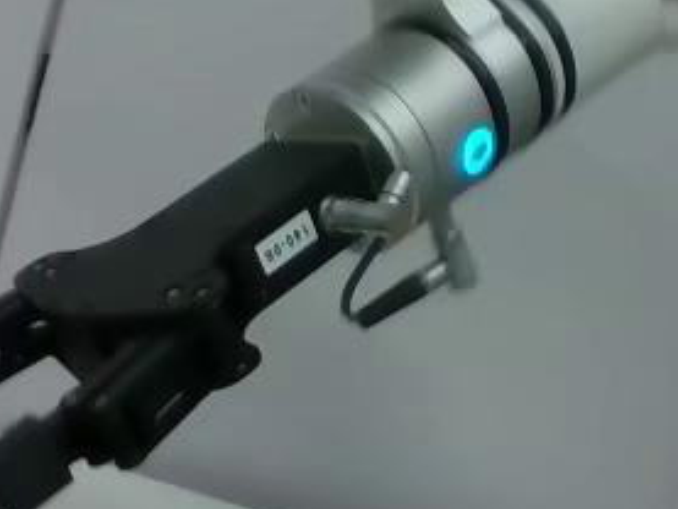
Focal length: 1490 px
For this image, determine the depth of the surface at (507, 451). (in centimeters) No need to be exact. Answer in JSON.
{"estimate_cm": 79}
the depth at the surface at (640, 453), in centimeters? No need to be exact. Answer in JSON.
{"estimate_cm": 80}
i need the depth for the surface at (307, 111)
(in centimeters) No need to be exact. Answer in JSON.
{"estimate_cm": 47}
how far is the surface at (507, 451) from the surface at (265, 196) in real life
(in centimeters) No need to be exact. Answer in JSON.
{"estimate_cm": 39}
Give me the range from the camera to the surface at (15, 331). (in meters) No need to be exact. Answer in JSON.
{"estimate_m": 0.44}
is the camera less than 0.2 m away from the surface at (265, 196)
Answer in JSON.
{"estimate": false}
